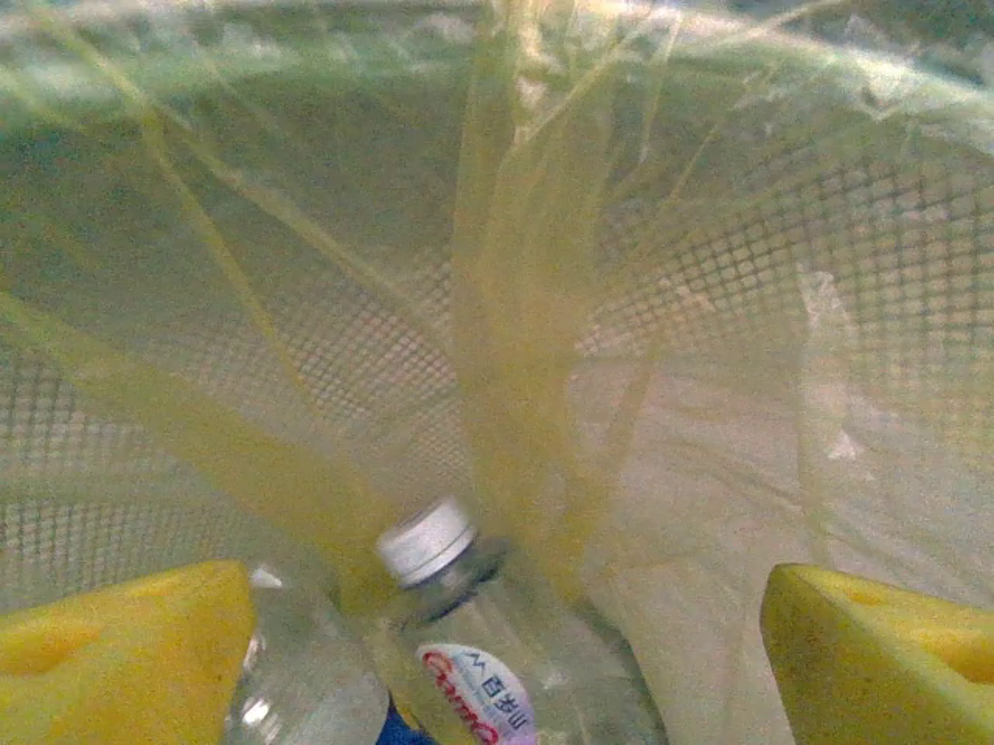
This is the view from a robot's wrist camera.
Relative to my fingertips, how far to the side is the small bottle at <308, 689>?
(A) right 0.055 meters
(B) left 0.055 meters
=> B
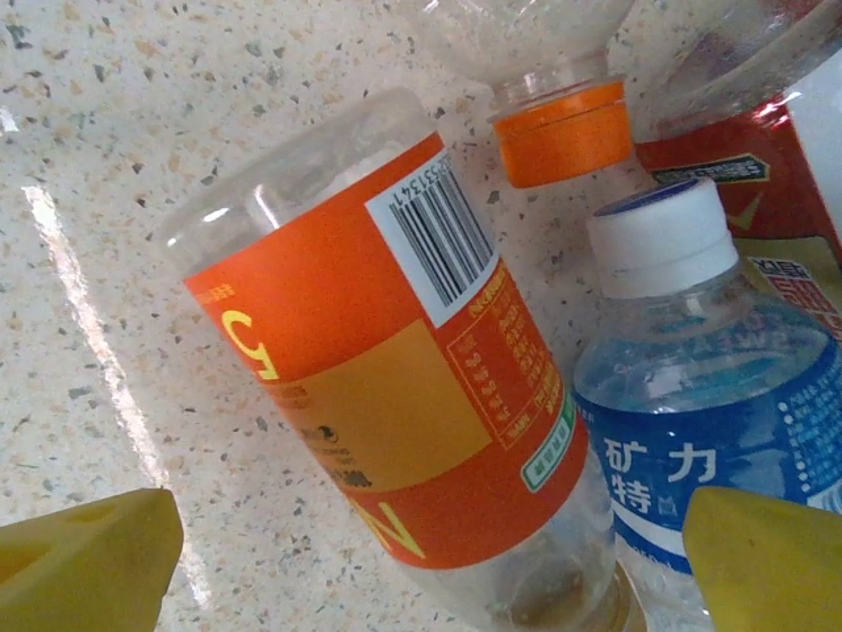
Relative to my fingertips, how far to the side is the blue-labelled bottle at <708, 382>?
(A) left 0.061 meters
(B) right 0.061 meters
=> B
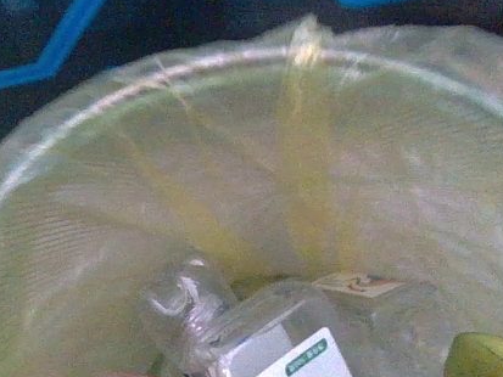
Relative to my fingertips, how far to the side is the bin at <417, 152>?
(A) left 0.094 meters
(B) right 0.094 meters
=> B
